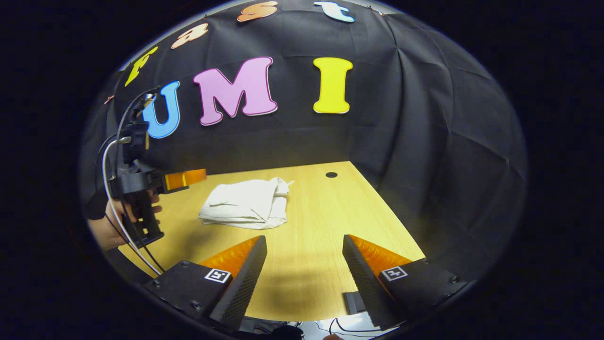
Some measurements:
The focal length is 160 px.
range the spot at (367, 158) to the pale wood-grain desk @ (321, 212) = 451 mm
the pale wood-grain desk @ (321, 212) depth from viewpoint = 456 mm
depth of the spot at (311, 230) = 393 mm
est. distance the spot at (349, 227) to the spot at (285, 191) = 250 mm
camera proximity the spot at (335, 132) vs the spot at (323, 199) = The spot at (323, 199)
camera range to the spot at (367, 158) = 731 mm
